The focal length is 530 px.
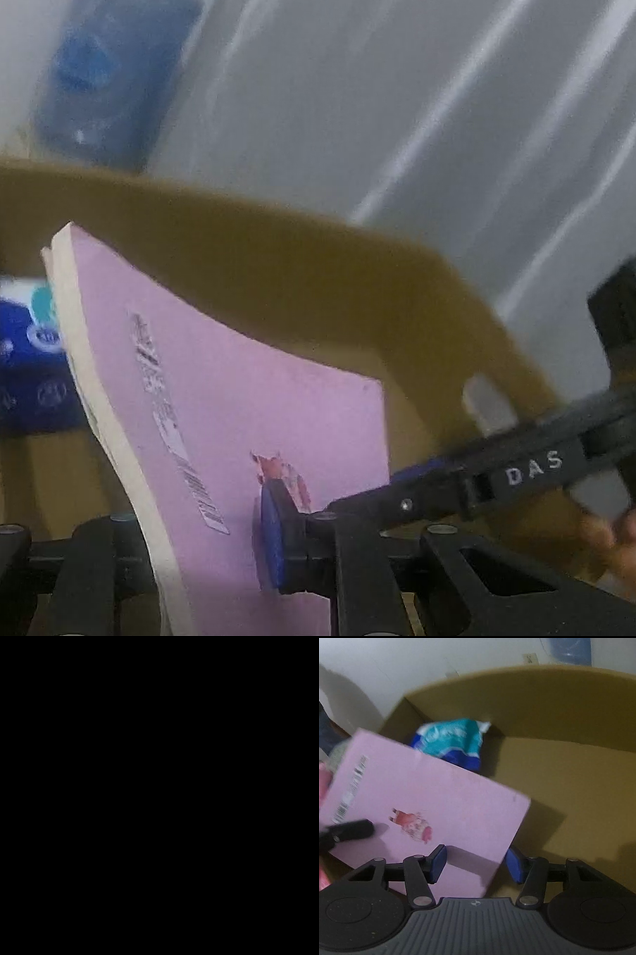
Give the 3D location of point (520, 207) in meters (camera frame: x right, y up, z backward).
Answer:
(0.193, 0.107, -0.476)

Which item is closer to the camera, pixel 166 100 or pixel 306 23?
pixel 306 23

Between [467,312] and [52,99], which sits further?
[52,99]

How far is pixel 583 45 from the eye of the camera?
40.1 cm

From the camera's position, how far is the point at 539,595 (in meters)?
0.074

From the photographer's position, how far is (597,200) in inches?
18.70

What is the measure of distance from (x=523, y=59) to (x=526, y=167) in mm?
102

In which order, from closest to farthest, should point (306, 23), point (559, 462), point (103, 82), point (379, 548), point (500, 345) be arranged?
point (379, 548)
point (559, 462)
point (500, 345)
point (306, 23)
point (103, 82)

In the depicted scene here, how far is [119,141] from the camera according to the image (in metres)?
0.863

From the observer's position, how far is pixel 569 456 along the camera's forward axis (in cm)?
18.2

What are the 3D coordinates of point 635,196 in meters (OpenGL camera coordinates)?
(0.310, 0.123, -0.442)

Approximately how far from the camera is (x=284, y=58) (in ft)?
1.940

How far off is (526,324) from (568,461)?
0.359 meters

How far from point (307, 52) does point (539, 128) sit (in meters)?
0.270

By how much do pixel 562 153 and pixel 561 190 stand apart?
3.8cm

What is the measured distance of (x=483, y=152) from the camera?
0.462 m

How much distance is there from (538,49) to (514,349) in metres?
0.274

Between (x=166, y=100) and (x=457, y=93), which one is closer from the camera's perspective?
(x=457, y=93)

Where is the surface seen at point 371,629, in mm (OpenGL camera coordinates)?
(9, -44, -68)

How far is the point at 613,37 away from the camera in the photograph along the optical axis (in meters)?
0.388

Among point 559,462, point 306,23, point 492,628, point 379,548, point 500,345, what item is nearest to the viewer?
point 492,628

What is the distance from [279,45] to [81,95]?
15.22 inches

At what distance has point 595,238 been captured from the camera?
47.1cm
